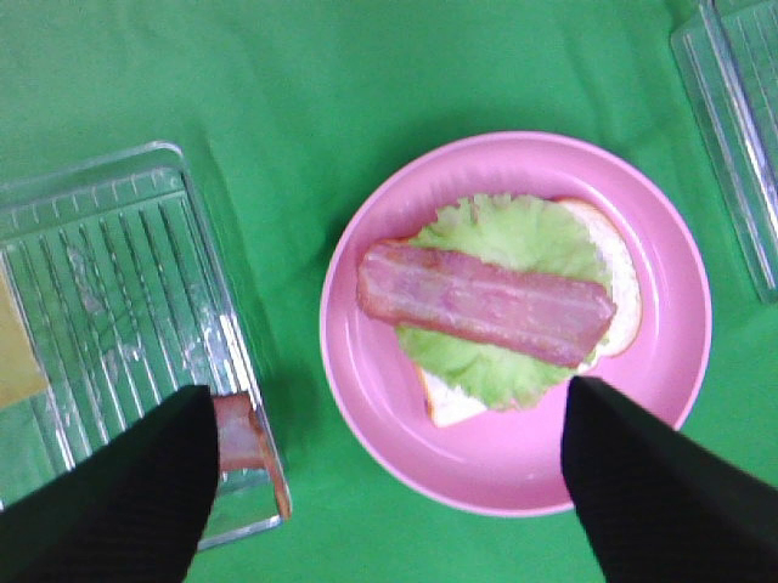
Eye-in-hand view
Using camera axes x right, y down, z forward, what displacement in centimetres would take the gripper's fingertips to the lettuce? -> (7.5, -4.8, 20.0)
Could you estimate the x, y, z coordinates of the bacon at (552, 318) relative to the camera? I'd like them in centimetres, and the axes are x right, y down, z forward. -> (8.8, 2.8, 31.7)
